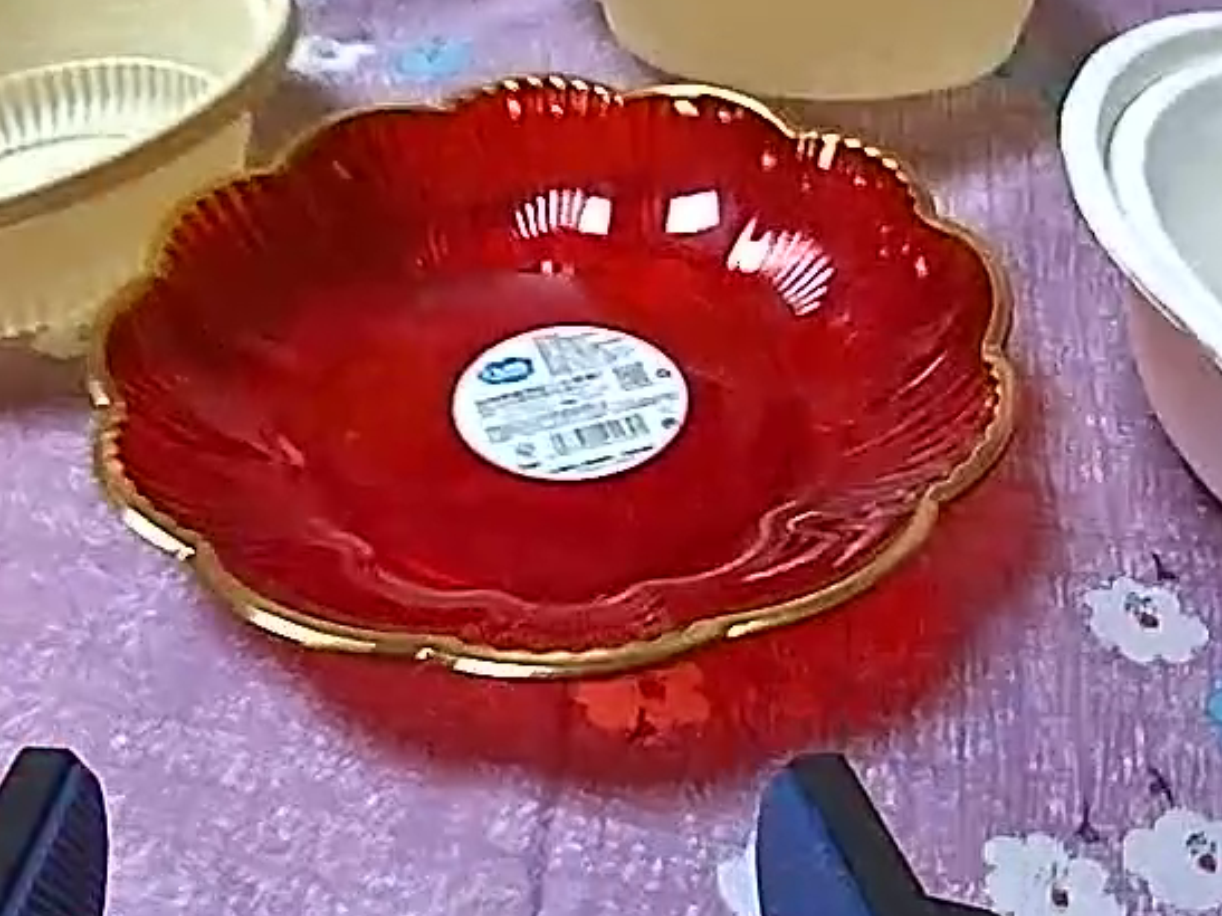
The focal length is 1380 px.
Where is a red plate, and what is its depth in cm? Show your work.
Position in the image: (528, 380)
Endpoints: (97, 389), (1006, 363)
Span in pixels = √((1006 - 97)² + (389 - 363)²) = 909 px
True span ≈ 15.7 cm
Depth = focal length · true span / span in pixels = 1380 · 15.7 / 909 = 23.8 cm
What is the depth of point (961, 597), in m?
0.213
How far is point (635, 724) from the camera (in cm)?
20.4
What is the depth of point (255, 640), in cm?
22.5
